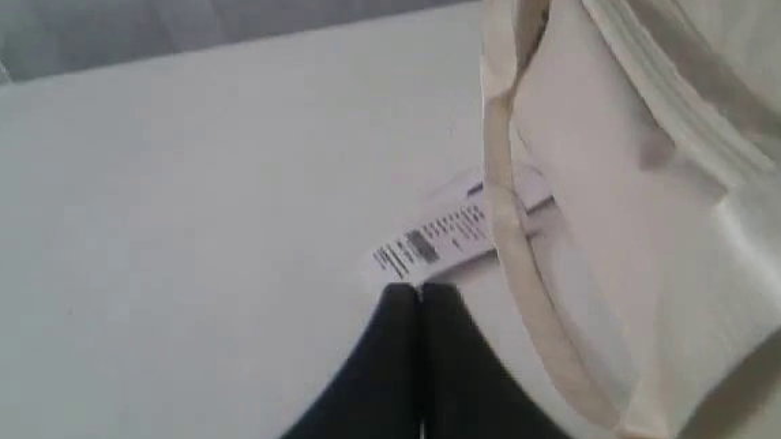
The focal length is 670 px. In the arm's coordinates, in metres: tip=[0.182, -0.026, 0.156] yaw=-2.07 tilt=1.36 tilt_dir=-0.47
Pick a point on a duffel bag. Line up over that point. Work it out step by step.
Duffel bag: at (687, 116)
Going straight down, the gripper lands: below the image
Gap right in the image ~ 0.085 m
Gap up in the image ~ 0.105 m
Image right, in the arm's axes = (cos(yaw), sin(yaw)) = (cos(-2.07), sin(-2.07)) = (-0.479, -0.878)
Image up, in the arm's axes = (-sin(yaw), cos(yaw)) = (0.878, -0.479)
Move = gap right * image right + gap up * image up = 0.085 * (-0.479, -0.878) + 0.105 * (0.878, -0.479) = (0.051, -0.125) m
Goal = tip + move = (0.182, -0.026) + (0.051, -0.125) = (0.233, -0.151) m
Distance to move = sqrt(0.051**2 + (-0.125)**2) = 0.135 m
Lined up already (within 0.02 m)? 0.135 >= 0.02, so no
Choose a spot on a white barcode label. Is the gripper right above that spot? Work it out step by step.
White barcode label: at (449, 226)
Going straight down, the gripper lands: below the image
Gap right in the image ~ 0.003 m
Gap up in the image ~ 0.222 m
Image right, in the arm's axes = (cos(yaw), sin(yaw)) = (cos(-2.07), sin(-2.07)) = (-0.479, -0.878)
Image up, in the arm's axes = (-sin(yaw), cos(yaw)) = (0.878, -0.479)
Move = gap right * image right + gap up * image up = 0.003 * (-0.479, -0.878) + 0.222 * (0.878, -0.479) = (0.193, -0.109) m
Goal = tip + move = (0.182, -0.026) + (0.193, -0.109) = (0.375, -0.135) m
Distance to move = sqrt(0.193**2 + (-0.109)**2) = 0.222 m
Lined up (within 0.02 m)? 0.222 >= 0.02, so no
